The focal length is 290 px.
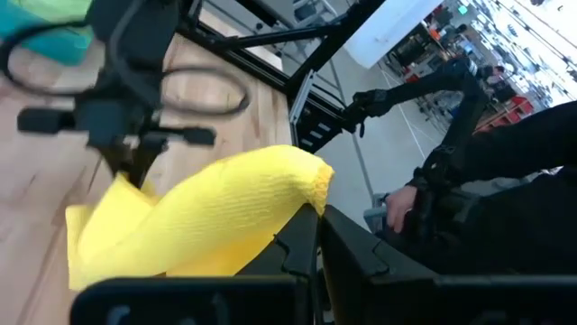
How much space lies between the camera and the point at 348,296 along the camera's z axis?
6.9 cm

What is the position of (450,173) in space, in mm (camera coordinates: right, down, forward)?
(350, 19, 638)

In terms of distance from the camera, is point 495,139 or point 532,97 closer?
point 495,139

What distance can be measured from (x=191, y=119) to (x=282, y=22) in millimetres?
620

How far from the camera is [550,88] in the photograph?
169.52 inches

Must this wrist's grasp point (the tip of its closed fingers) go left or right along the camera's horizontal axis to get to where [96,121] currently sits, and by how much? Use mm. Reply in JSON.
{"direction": "left", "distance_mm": 180}

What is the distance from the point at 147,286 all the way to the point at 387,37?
4991 mm

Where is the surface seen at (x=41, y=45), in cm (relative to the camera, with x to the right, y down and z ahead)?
(-35.4, -16.9, 40.9)

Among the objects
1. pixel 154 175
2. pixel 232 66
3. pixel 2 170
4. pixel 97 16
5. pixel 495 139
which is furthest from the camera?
pixel 232 66

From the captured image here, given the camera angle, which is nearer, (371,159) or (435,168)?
(435,168)

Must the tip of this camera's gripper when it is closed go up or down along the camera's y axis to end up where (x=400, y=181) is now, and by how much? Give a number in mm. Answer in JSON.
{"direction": "down", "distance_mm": 152}

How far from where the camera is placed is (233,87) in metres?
0.681

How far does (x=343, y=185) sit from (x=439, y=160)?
5.628 ft

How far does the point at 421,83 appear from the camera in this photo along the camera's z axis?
75.2cm

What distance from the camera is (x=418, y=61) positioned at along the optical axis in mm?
5361

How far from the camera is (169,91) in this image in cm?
54.4

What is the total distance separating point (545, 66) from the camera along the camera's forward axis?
430.6 cm

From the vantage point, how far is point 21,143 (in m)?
0.343

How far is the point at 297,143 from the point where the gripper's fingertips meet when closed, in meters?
0.633

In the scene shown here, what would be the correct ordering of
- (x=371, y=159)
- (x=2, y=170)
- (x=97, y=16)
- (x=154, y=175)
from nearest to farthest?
(x=97, y=16) → (x=2, y=170) → (x=154, y=175) → (x=371, y=159)

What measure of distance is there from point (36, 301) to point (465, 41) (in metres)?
6.112

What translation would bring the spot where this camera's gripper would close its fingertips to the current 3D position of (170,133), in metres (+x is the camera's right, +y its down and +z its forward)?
(-0.142, -0.054, 0.210)

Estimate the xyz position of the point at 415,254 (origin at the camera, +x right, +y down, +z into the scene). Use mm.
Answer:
(296, 212, 693)

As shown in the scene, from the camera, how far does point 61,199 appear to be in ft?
1.114

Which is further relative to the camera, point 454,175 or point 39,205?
point 454,175

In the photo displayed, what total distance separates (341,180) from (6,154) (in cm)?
217.7

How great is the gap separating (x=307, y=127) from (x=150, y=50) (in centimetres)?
70.8
